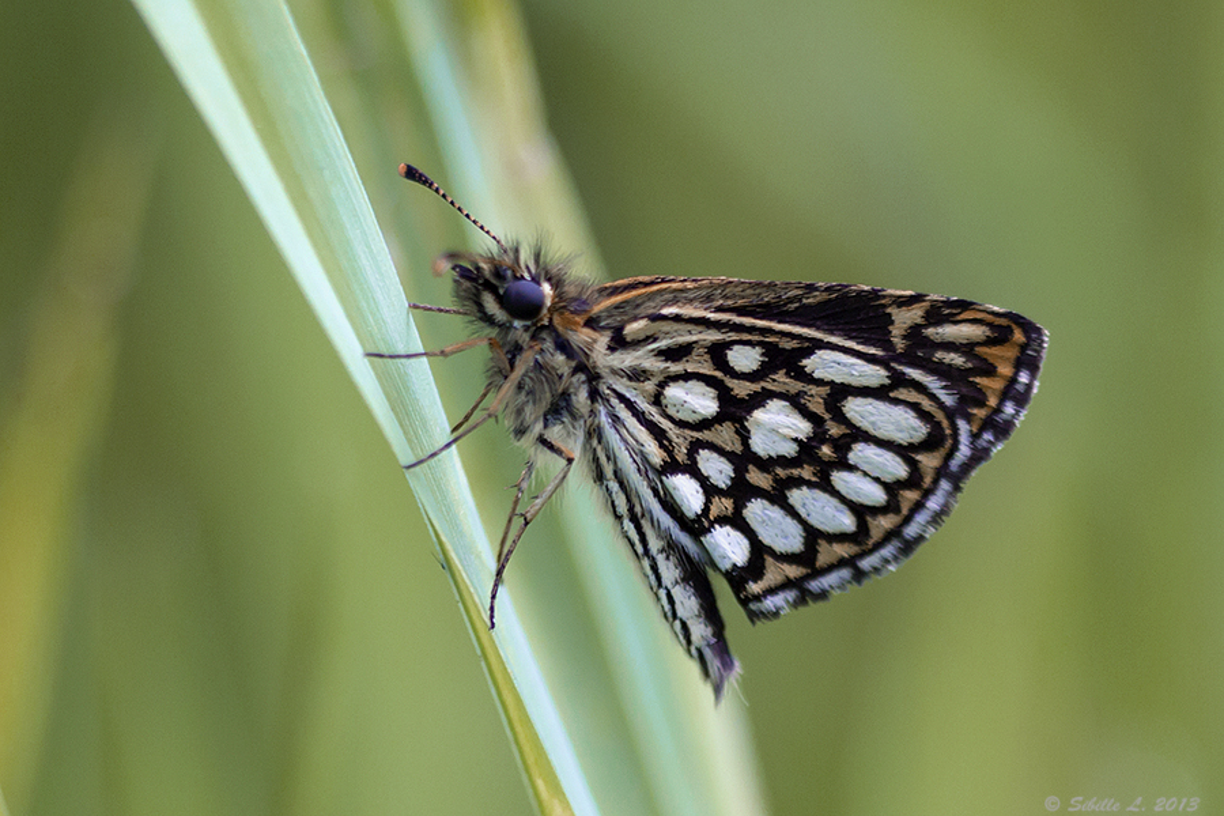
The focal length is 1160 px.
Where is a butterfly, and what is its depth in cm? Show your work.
Location: (740, 420)
Opposite edges: (370, 355), (990, 453)
Size in the image = sqrt((990 - 370)^2 + (453 - 355)^2) = 628 px
Physical size ≈ 2.1 cm
Depth = focal length * physical size / size in the image = 1160 * 2.1 / 628 = 3.9 cm
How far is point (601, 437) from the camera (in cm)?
3.9
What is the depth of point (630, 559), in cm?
3.7
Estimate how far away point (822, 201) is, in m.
0.05
